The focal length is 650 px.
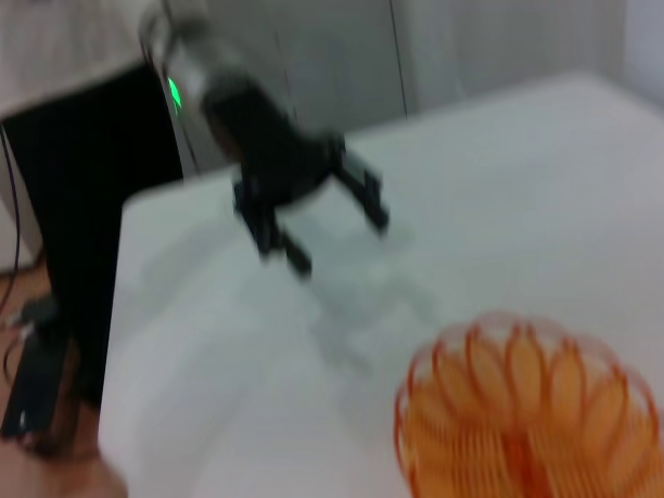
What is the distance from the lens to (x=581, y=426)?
36.9cm

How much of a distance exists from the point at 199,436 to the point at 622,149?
51.0 centimetres

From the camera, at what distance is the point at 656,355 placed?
0.45m

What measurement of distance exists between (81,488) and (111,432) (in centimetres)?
102.4

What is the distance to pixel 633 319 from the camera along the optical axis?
0.48 metres

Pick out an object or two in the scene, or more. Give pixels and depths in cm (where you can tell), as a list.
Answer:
- brown floor [56,485]: 137.8 cm
- tall black panel [90,208]
- dark box [29,394]: 149.9 cm

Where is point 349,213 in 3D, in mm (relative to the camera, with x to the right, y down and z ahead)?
(18, -36, 667)

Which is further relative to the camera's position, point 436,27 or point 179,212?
point 436,27

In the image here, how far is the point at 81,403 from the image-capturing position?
61.46 inches

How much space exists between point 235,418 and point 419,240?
0.24 m

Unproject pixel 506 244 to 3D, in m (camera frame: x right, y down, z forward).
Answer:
(0.154, -0.004, 0.581)

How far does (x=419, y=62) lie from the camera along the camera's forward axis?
147.3 centimetres

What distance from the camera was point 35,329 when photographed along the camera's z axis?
1.60 metres

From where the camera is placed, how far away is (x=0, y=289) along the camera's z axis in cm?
201.4

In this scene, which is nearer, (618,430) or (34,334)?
(618,430)

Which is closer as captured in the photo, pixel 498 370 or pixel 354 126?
pixel 498 370

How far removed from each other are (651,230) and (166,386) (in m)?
0.42

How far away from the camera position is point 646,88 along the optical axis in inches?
31.31
